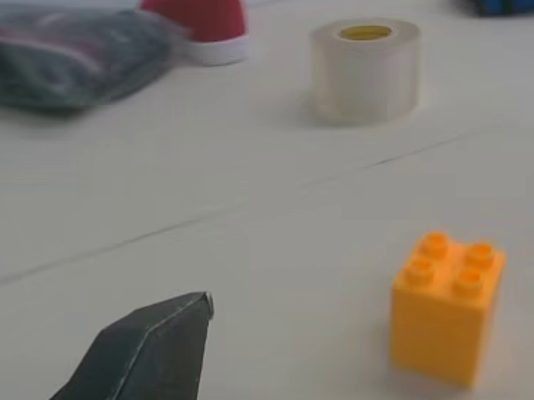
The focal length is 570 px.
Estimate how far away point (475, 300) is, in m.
0.18
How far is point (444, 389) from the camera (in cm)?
19.0
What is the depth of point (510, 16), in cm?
56.2
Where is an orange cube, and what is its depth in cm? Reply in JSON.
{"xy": [448, 307], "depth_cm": 17.9}
